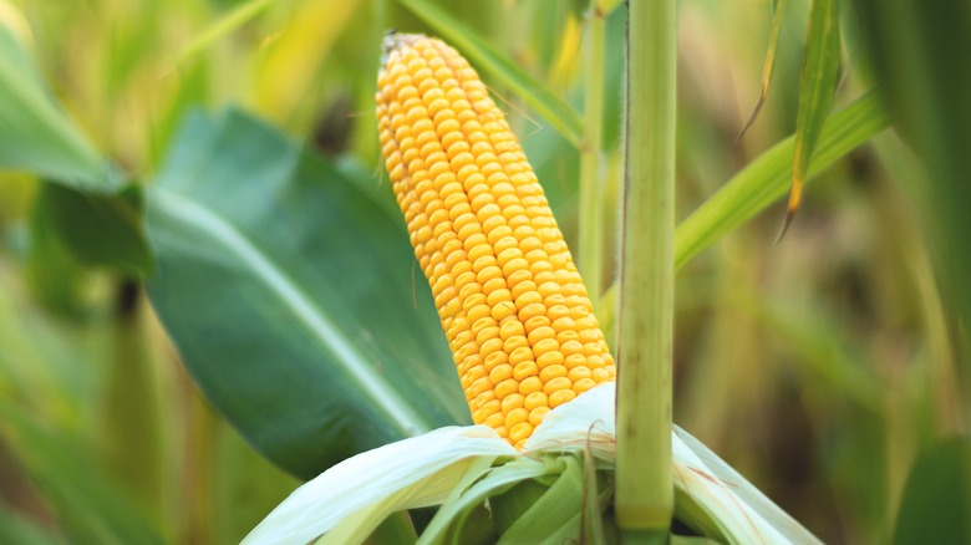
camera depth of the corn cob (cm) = 53.1
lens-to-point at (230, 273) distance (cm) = 71.0
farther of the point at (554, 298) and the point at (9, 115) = point at (9, 115)
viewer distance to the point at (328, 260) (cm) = 71.6
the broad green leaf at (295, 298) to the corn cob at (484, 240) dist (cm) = 19.3
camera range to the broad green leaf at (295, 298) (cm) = 69.9
